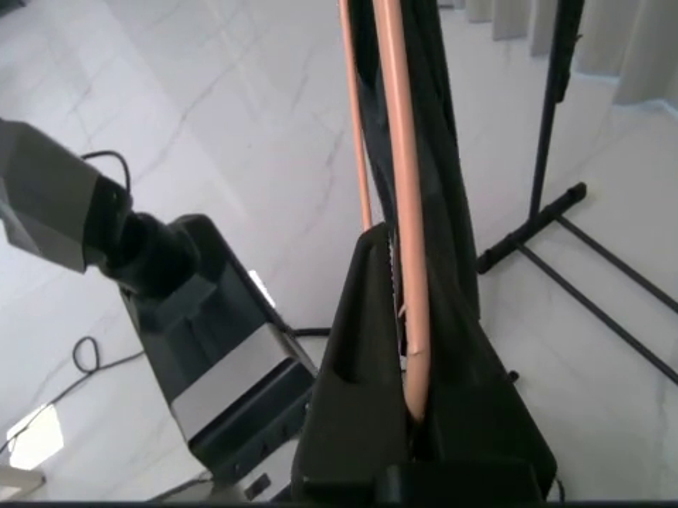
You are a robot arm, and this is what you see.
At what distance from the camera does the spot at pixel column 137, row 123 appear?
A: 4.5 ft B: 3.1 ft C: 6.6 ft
C
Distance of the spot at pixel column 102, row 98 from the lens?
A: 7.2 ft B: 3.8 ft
A
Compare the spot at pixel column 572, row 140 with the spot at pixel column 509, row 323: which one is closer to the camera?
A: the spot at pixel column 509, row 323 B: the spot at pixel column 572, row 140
A
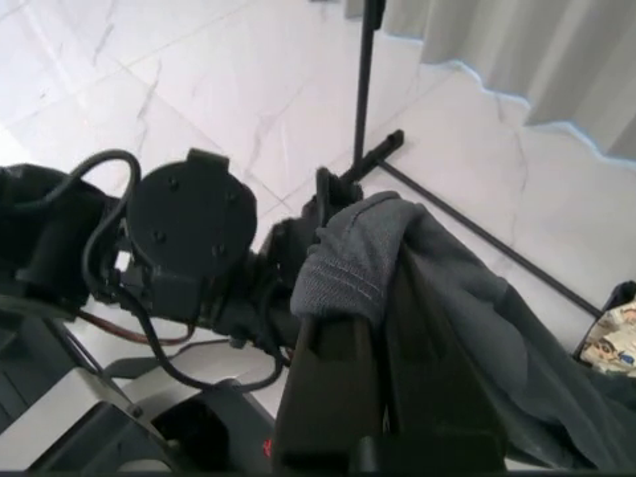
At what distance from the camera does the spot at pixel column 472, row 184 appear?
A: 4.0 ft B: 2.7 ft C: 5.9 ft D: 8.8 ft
A
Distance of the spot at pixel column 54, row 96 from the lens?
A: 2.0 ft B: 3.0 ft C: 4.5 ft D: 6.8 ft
C
